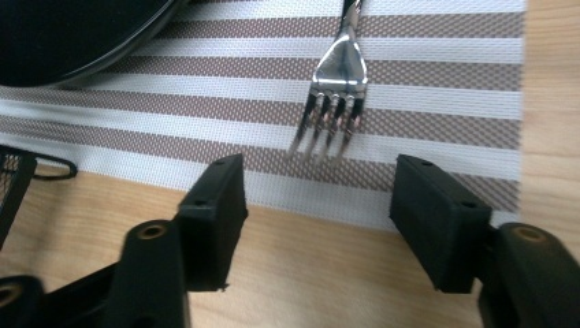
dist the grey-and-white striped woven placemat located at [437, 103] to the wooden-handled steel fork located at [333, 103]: 0.041 m
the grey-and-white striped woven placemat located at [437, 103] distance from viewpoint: 0.118 m
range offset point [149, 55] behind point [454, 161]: 0.059 m
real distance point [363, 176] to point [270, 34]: 0.086 m
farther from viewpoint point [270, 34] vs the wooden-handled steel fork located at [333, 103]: point [270, 34]
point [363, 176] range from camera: 0.119 m
